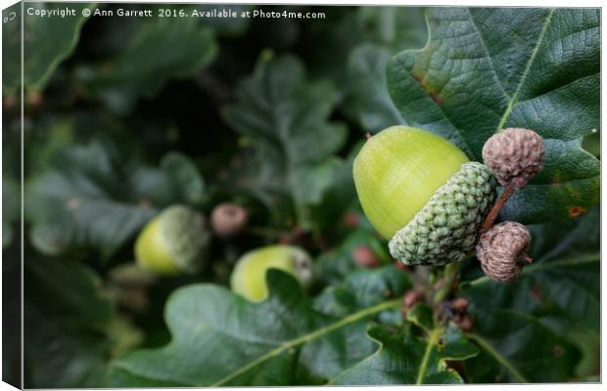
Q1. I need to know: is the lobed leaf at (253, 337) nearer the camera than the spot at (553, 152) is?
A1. No.

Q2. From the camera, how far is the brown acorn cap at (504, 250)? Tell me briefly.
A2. Estimated at 6.3 inches.

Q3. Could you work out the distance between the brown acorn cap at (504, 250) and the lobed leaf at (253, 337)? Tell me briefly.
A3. roughly 2.5 inches

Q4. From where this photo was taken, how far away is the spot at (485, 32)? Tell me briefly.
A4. Estimated at 7.2 inches.

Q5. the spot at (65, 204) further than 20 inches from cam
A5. No.

